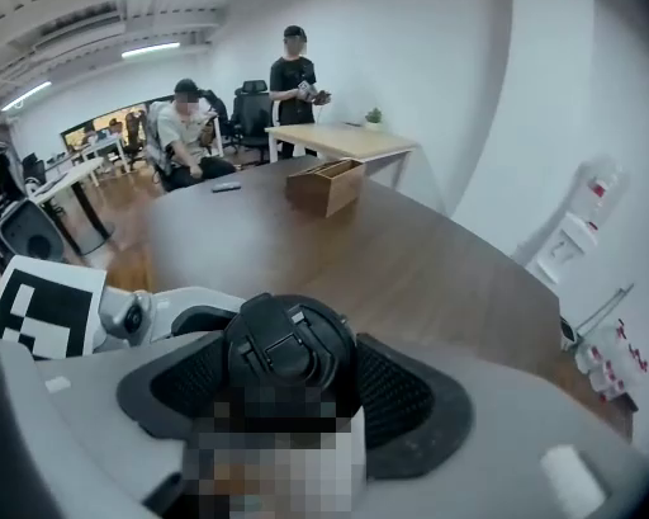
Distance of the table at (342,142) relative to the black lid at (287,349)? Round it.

Best guess: 53in.

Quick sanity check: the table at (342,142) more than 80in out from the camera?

No

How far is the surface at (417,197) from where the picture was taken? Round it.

It's roughly 70in from the lens.

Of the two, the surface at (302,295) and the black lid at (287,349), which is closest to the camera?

The black lid at (287,349) is the nearer one.

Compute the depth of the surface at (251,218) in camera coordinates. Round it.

Looks like 19in.

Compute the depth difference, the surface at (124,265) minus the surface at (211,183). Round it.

Depth difference is 18in.

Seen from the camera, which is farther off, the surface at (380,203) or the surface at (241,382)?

The surface at (380,203), by depth.

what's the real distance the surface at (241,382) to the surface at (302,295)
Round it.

Best guess: 10in.

